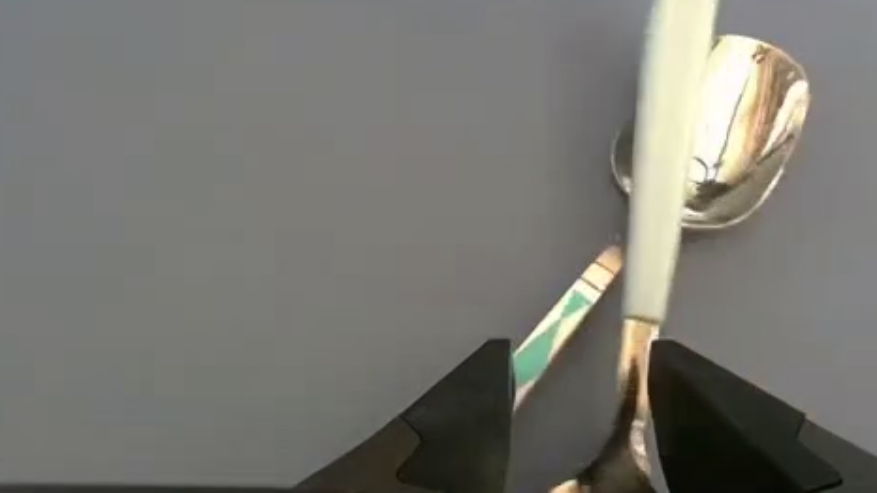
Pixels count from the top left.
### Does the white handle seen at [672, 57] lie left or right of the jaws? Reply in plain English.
That's right.

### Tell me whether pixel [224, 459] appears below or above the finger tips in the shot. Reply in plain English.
In the shot, pixel [224, 459] is below the finger tips.

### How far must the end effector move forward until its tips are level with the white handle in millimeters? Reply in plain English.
I'd say 28 mm.

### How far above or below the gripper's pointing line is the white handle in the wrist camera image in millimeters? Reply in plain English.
52 mm up.

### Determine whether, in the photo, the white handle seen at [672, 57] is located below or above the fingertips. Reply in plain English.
The white handle seen at [672, 57] appears above the fingertips in the photo.

